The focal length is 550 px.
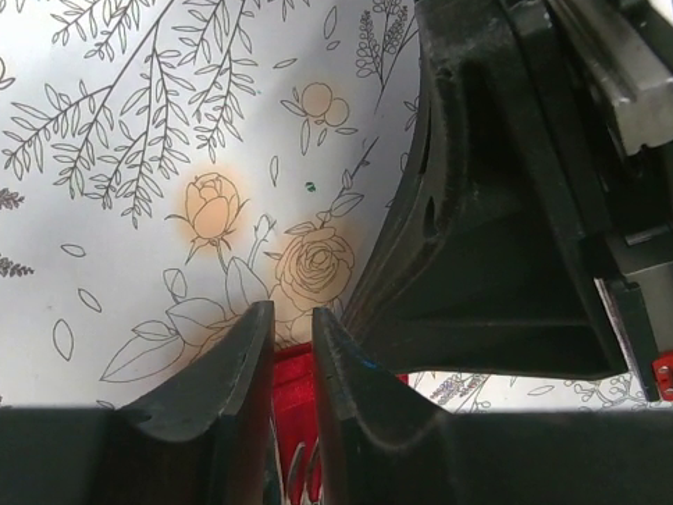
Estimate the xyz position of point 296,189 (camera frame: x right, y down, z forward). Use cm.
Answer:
(-1.2, -1.9, 16.6)

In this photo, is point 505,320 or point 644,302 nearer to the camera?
point 644,302

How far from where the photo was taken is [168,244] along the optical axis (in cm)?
15.4

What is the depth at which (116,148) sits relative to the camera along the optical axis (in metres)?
0.141

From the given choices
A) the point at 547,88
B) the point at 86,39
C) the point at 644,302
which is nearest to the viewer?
the point at 547,88

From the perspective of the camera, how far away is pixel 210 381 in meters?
0.088

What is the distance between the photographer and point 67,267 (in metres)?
0.143

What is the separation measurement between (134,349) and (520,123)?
4.84 inches

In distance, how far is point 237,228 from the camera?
0.529ft

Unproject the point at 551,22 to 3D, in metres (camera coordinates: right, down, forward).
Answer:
(0.030, -0.032, 0.078)

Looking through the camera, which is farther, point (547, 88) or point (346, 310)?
point (346, 310)

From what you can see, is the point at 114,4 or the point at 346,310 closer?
the point at 114,4

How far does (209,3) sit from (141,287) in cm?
8.0

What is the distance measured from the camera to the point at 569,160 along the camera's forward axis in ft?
0.304

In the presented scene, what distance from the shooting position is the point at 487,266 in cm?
13.3

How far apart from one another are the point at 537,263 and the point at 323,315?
52mm

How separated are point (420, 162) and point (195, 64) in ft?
0.216

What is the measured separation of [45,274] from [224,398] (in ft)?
0.287

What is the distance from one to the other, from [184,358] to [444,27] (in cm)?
12.2

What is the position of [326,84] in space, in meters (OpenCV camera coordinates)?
(-0.003, -0.050, 0.161)

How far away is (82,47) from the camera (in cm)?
13.2

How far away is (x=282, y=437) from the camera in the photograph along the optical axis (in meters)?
0.172

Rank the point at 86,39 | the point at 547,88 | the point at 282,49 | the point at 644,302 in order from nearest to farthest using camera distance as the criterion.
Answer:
the point at 547,88 < the point at 644,302 < the point at 86,39 < the point at 282,49
